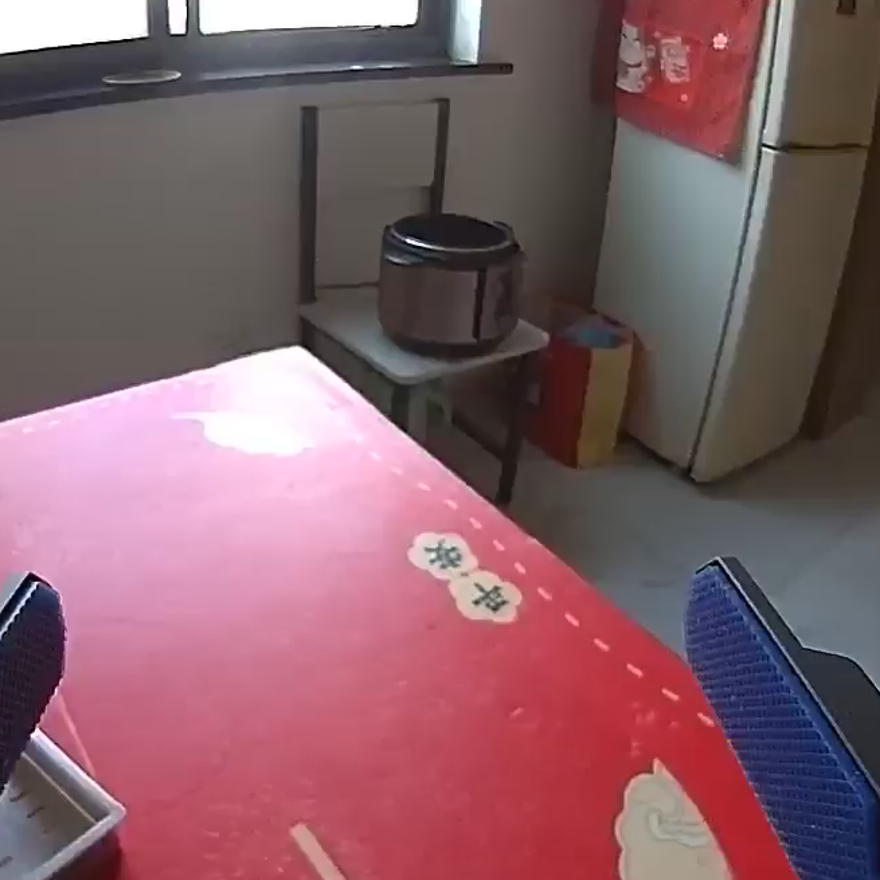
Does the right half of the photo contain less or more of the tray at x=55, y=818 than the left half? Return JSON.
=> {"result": "less"}
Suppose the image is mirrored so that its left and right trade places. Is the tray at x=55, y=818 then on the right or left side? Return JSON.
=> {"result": "right"}
